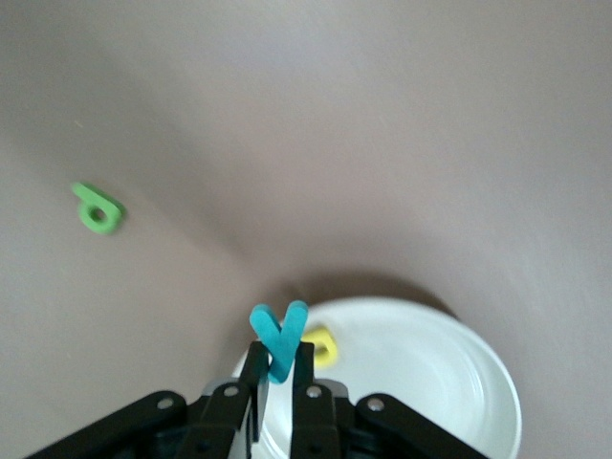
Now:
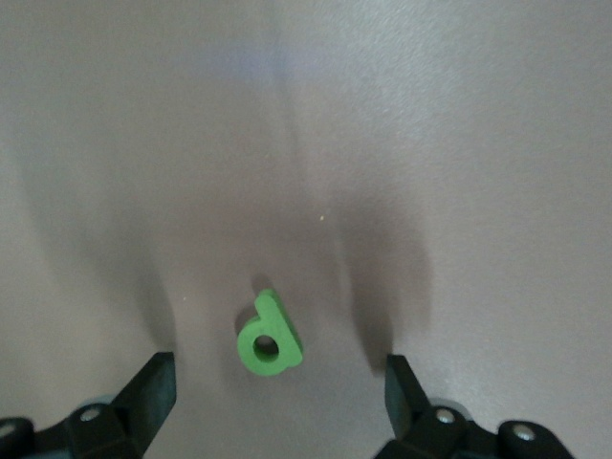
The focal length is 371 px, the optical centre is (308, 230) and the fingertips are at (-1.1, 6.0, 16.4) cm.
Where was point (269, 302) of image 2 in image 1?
[84, 190]
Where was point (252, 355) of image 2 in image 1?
[89, 218]
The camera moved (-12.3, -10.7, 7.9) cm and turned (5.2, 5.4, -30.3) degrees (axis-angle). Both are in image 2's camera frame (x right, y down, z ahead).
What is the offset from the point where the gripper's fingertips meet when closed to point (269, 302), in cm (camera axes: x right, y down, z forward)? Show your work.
Match in image 1: (84, 190)
Lens distortion: small
With the camera's turn undone = (84, 190) rotated by (-5.2, -5.4, 30.3) degrees = (85, 100)
Parallax in y = 100 − 302 = -202 px
Pixels from centre = 100 − 230 = -130 px
Depth = (focal length × move down − pixels from centre × move ahead) ÷ parallax = (371 × (-10.7) − (-130) × 7.9) ÷ (-202) = (-3969.7 − (-1027)) ÷ (-202) = -2942.7 ÷ (-202) = 14.6 cm
Right of the camera = (x − centre x) × depth ÷ focal length = (269 − 308) × 14.6 ÷ 371 = -1.5 cm
Down from the camera = (y − centre y) × depth ÷ focal length = (302 − 230) × 14.6 ÷ 371 = 2.8 cm
From the fingertips = (right, down, depth) − fingertips = (-1.5, 2.8, 14.6) − (-1.1, 6.0, 16.4) = (-0.4, -3.2, -1.8) cm
Between the fingers? no
